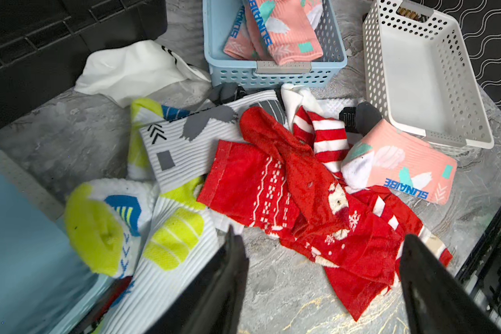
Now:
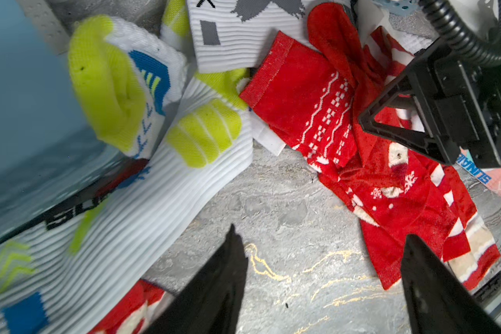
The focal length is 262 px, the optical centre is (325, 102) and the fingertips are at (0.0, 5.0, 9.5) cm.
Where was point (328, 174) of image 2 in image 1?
[285, 237]
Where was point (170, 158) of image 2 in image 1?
[148, 268]
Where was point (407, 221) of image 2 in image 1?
[359, 254]
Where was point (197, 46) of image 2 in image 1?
[157, 173]
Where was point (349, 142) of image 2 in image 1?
[291, 207]
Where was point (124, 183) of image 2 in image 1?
[116, 301]
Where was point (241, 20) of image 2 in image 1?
[189, 141]
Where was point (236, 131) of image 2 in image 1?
[200, 228]
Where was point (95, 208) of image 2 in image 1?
[94, 330]
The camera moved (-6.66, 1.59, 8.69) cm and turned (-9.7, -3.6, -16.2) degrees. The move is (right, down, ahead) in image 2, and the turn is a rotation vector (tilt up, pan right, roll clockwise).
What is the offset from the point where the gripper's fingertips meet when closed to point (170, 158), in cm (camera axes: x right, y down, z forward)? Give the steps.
Same point in image 1: (148, 268)
Lens distortion: small, but non-square pixels can throw off triangulation
Depth by eye ≈ 19.0 cm
Right of the camera ≈ -11.2 cm
Down from the camera ≈ 3.8 cm
From the fingertips = (right, down, depth) − fingertips = (-11.2, 3.8, 19.0) − (0.0, 5.0, 9.5) = (-11.2, -1.2, 9.5) cm
Would closing now pinch that exact spot? no
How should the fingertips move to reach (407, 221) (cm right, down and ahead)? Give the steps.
Same point in image 1: (359, 254)
Lens distortion: small
Without the rotation = (359, 254) rotated by (9.7, 3.6, 16.2) degrees = (338, 206)
Parallax in x = 338 − 407 = -69 px
Pixels from centre = 338 − 325 = 13 px
Depth = (focal length × move right − pixels from centre × move ahead) / parallax = (262 × (-6.66) − 13 × 8.69) / (-69) = (-1744.92 − 112.97) / (-69) = -1857.89 / (-69) = 26.9 cm
Right of the camera ≈ 8.5 cm
Down from the camera ≈ 11.5 cm
From the fingertips = (right, down, depth) − fingertips = (8.5, 11.5, 26.9) − (0.0, 5.0, 9.5) = (8.5, 6.5, 17.4) cm
Would closing now pinch that exact spot? no
